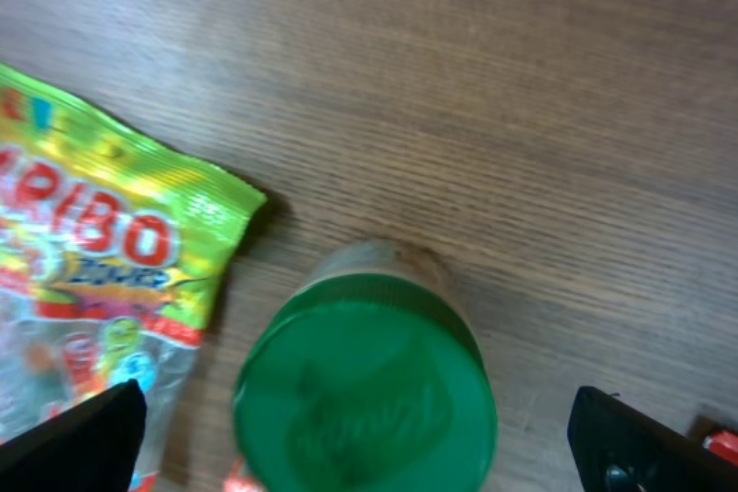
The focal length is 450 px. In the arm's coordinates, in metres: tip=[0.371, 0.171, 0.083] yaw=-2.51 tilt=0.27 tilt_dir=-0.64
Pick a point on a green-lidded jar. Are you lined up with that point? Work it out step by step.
Green-lidded jar: pixel (365, 416)
Where the gripper would land: (359, 383)
Offset right in the picture ≈ 0.001 m
Offset up in the picture ≈ -0.008 m
Picture right, in the arm's axes = (cos(yaw), sin(yaw)) = (cos(-2.51), sin(-2.51)) = (-0.807, -0.590)
Picture up, in the arm's axes = (-sin(yaw), cos(yaw)) = (0.590, -0.807)
Move = offset right × picture right + offset up × picture up = 0.001 × (-0.807, -0.590) + (-0.008) × (0.590, -0.807) = (-0.006, 0.006) m
Target = tip + move = (0.371, 0.171) + (-0.006, 0.006) = (0.365, 0.177) m
Distance to move = √((-0.006)² + 0.006²) = 0.008 m
Lined up (within 0.02 m)? 0.008 < 0.02, so yes
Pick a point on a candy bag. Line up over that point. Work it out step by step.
Candy bag: pixel (85, 223)
Where the gripper would land: (359, 383)
Offset right in the picture ≈ -0.113 m
Offset up in the picture ≈ 0.028 m
Picture right, in the arm's axes = (cos(yaw), sin(yaw)) = (cos(-2.51), sin(-2.51)) = (-0.807, -0.590)
Picture up, in the arm's axes = (-sin(yaw), cos(yaw)) = (0.590, -0.807)
Move = offset right × picture right + offset up × picture up = -0.113 × (-0.807, -0.590) + 0.028 × (0.590, -0.807) = (0.108, 0.044) m
Target = tip + move = (0.371, 0.171) + (0.108, 0.044) = (0.479, 0.215) m
Distance to move = √(0.108² + 0.044²) = 0.117 m
Lined up already (within 0.02 m)? 0.117 ≥ 0.02, so no
